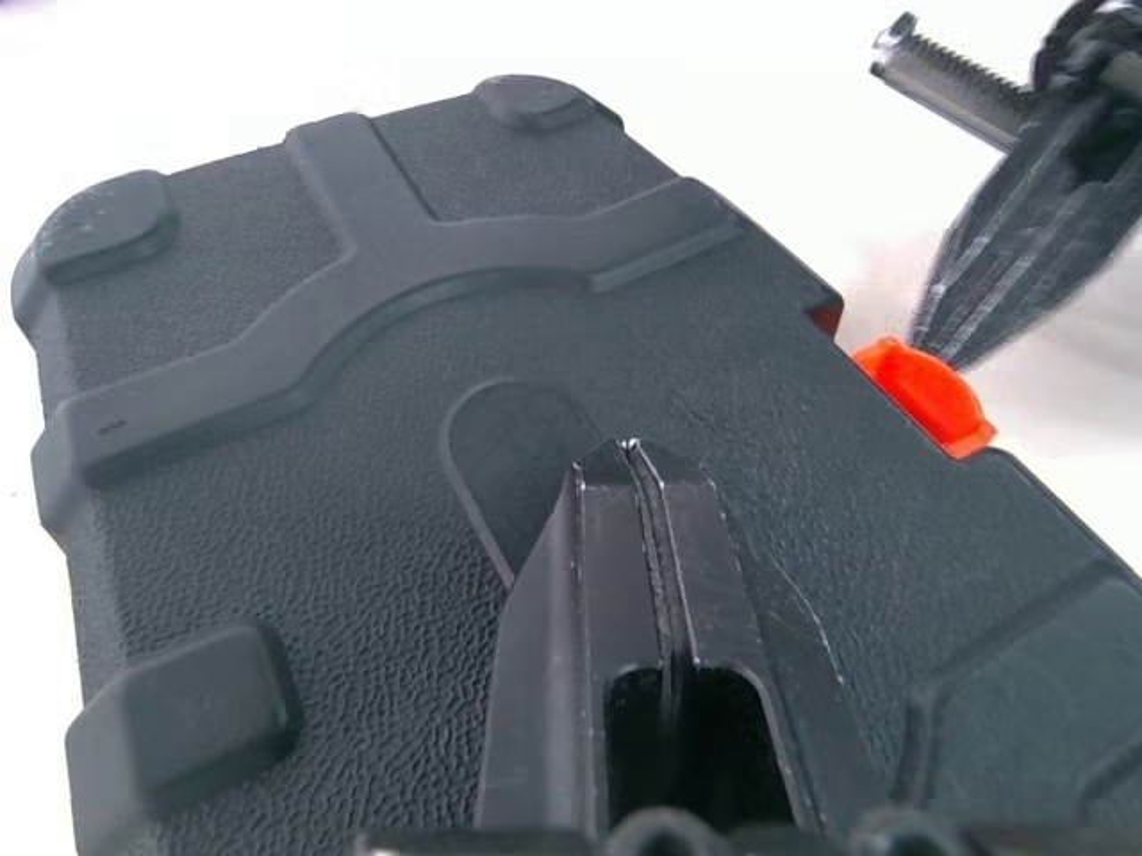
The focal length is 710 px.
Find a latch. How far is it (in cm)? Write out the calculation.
Position in the image: (923, 396)
Edges: (878, 340), (985, 447)
Span in pixels = sqrt((985 - 878)**2 + (447 - 340)**2) = 151 px
Actual span ~ 2.7 cm
Distance = focal length * actual span / span in pixels = 710 * 2.7 / 151 = 12.7 cm
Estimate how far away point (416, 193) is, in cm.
17.0
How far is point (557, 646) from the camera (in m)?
0.060
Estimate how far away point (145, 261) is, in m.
0.155
